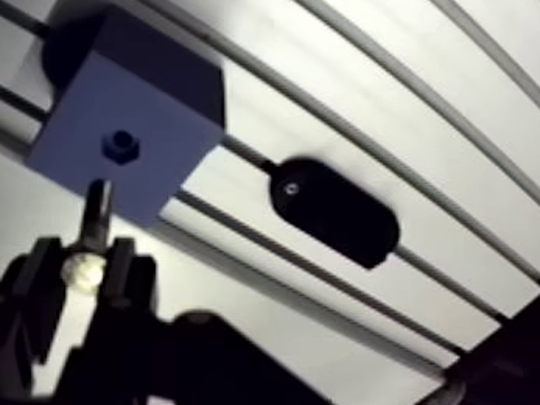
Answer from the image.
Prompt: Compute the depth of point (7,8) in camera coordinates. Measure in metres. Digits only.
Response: 0.308

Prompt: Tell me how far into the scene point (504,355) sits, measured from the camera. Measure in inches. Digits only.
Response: 81.5

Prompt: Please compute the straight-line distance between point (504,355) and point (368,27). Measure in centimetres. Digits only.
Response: 204.3

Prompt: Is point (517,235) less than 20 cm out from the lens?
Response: No.

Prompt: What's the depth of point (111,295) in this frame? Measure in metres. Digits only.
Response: 0.134

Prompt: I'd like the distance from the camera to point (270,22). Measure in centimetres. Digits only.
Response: 32.4

